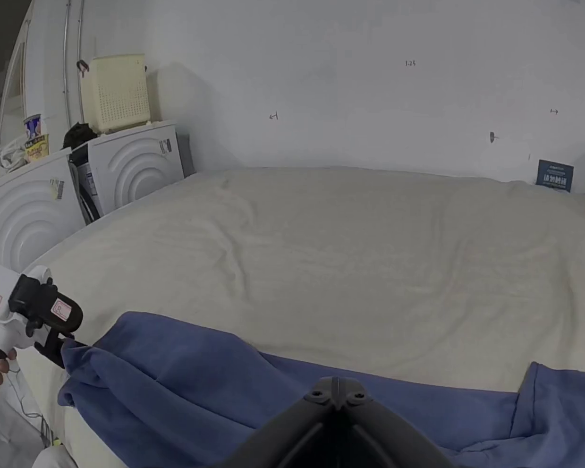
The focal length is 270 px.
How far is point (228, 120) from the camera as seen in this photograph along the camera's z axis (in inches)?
54.13

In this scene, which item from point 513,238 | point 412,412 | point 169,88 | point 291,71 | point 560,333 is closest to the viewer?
point 412,412

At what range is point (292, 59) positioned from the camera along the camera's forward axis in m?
1.085

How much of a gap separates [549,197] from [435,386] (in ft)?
2.852

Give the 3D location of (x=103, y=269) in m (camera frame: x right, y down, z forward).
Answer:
(-0.422, 0.066, 0.505)

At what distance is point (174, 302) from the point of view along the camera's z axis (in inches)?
14.57

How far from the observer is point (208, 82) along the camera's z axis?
1.333 m

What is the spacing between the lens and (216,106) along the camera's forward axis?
54.08 inches

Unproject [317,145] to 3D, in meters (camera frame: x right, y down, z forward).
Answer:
(0.104, -0.411, 1.200)

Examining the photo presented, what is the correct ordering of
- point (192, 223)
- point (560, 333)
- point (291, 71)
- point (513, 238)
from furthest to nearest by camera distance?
point (291, 71) > point (192, 223) > point (513, 238) > point (560, 333)

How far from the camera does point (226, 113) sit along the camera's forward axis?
1.360 meters

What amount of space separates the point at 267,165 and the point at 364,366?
4.095 feet

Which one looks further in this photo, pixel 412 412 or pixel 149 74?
pixel 149 74

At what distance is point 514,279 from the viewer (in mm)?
296

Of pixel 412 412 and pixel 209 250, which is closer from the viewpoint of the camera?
pixel 412 412

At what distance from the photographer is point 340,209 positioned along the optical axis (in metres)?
0.613

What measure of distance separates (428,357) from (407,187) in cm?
62.8

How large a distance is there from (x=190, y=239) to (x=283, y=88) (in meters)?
0.933

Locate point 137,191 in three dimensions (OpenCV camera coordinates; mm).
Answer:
(-789, -229, 1231)

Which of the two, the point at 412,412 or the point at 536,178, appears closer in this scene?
the point at 412,412

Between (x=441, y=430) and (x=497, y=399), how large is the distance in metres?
0.066

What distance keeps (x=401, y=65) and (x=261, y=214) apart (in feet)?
2.752

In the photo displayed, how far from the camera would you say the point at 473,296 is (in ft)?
0.944
